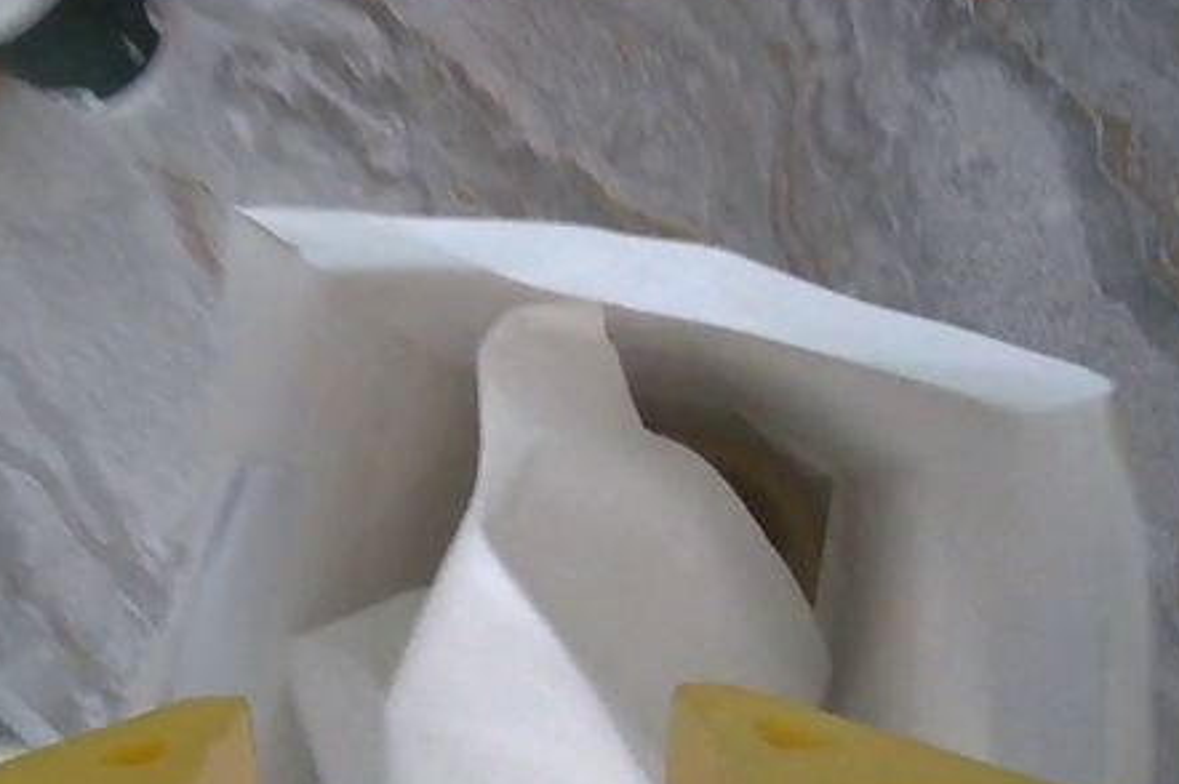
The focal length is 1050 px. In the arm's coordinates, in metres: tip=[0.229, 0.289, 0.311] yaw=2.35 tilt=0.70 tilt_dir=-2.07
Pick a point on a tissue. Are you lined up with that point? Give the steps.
Tissue: at (582, 612)
Spot straight below the gripper: (573, 673)
Offset right in the image ≈ 0.001 m
Offset up in the image ≈ 0.008 m
Image right, in the arm's axes = (cos(yaw), sin(yaw)) = (cos(2.35), sin(2.35)) = (-0.703, 0.711)
Image up, in the arm's axes = (-sin(yaw), cos(yaw)) = (-0.711, -0.703)
Move = offset right × image right + offset up × image up = 0.001 × (-0.703, 0.711) + 0.008 × (-0.711, -0.703) = (-0.006, -0.005) m
New position = tip + move = (0.229, 0.289) + (-0.006, -0.005) = (0.223, 0.284) m
Length of the move = √((-0.006)² + (-0.005)²) = 0.008 m
Lined up (within 0.02 m)? 0.008 < 0.02, so yes
